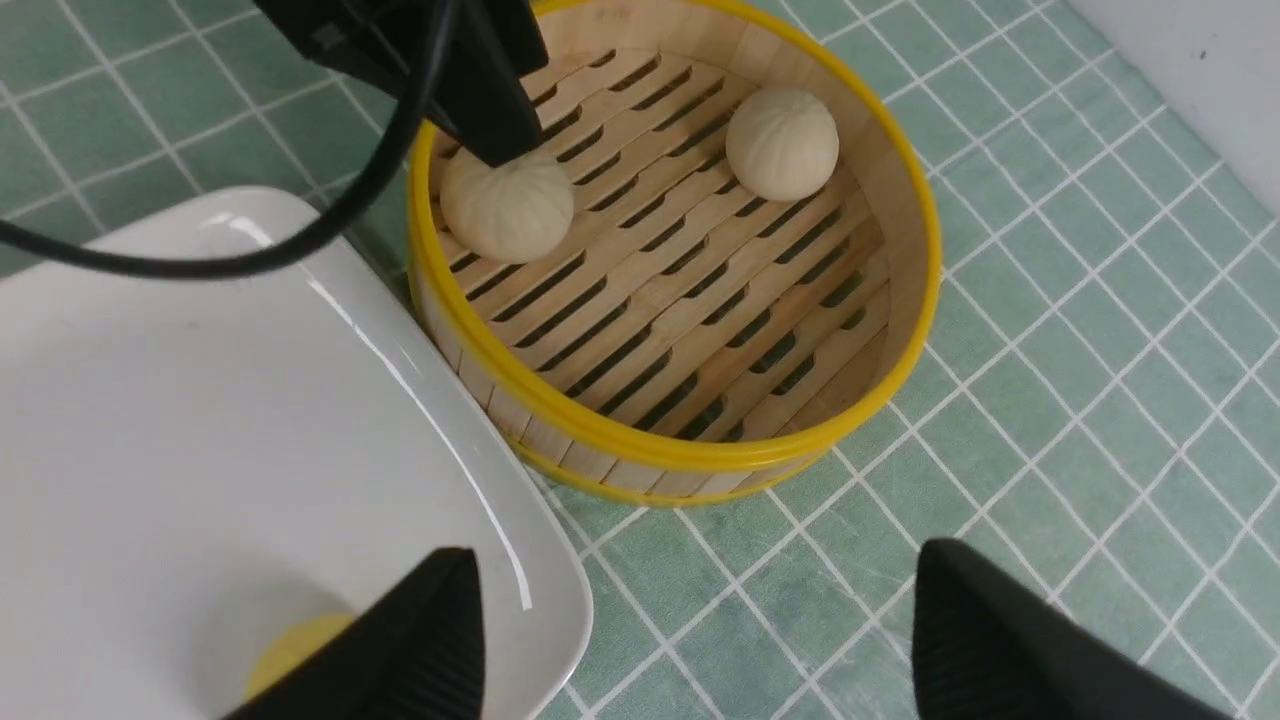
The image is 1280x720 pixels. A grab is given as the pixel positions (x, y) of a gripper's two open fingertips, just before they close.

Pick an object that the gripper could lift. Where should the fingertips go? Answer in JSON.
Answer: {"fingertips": [[723, 109], [832, 198]]}

